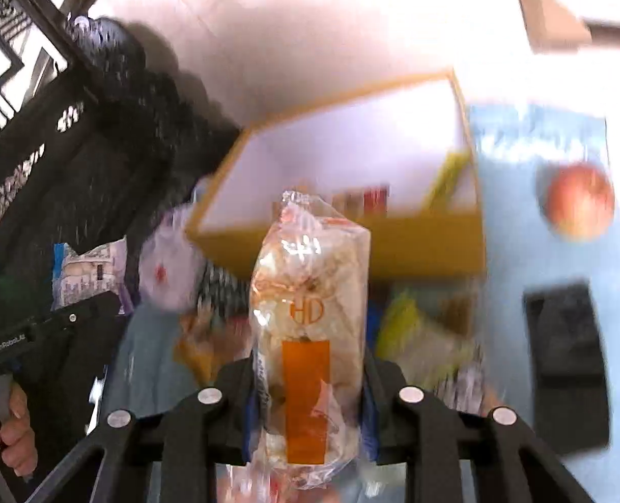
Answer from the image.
Looking at this photo, what's the depth of point column 141, row 91, in m? Leave out the unit. -> 0.458
Depth estimate for point column 320, row 278, please. Give it in m. Leave out the unit. -> 0.085
Give a pixel on an orange label, and its distance along the optical axis in m. -> column 310, row 312, 0.084 metres
Where in the image do you see an open yellow box, and how far from the camera (in m)? -> column 417, row 241, 0.240 metres
